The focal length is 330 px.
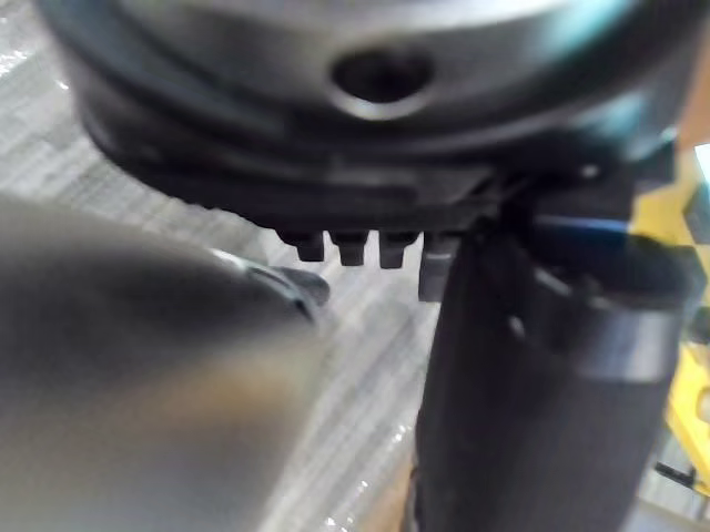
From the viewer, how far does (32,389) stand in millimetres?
79

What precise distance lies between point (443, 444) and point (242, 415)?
0.238 feet

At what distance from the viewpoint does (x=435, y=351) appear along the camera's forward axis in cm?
6.8

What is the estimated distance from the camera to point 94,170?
21.10 inches

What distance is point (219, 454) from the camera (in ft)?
0.31

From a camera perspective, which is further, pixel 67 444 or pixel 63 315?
pixel 63 315

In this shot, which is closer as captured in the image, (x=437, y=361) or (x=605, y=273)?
(x=605, y=273)

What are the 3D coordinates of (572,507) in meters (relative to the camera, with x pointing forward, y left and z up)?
(0.049, -0.030, -0.032)

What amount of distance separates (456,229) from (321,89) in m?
0.04

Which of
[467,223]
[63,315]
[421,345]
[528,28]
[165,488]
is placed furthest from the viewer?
[421,345]

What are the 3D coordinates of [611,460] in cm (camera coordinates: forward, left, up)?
(4.6, -3.4, -2.4)

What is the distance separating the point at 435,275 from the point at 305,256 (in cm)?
5.1

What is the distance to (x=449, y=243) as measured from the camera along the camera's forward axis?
0.09m

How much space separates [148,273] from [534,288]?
5.04 inches

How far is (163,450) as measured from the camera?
0.09 metres

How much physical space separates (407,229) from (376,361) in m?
0.69

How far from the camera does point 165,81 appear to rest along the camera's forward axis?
41 mm

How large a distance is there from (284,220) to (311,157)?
21mm

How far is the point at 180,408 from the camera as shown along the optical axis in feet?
0.31

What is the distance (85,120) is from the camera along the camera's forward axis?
4.7cm

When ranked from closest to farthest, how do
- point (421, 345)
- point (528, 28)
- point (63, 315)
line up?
point (528, 28) < point (63, 315) < point (421, 345)

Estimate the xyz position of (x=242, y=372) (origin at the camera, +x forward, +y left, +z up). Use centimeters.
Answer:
(11.6, 4.5, -3.0)

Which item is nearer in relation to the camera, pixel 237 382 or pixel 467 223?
pixel 467 223
